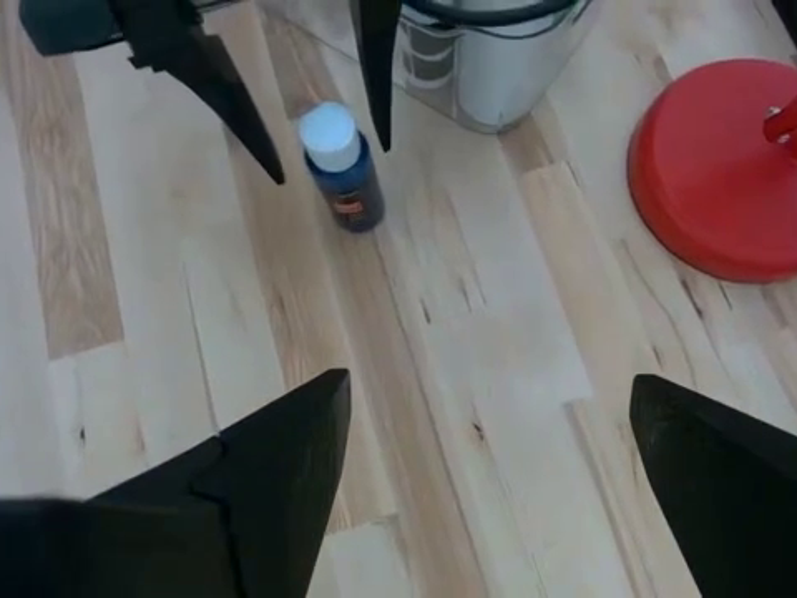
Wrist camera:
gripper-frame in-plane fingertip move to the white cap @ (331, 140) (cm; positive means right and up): (-6.4, 3.8)
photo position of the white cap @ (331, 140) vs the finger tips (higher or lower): higher
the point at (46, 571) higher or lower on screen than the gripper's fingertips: lower
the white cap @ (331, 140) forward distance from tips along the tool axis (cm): 16.7
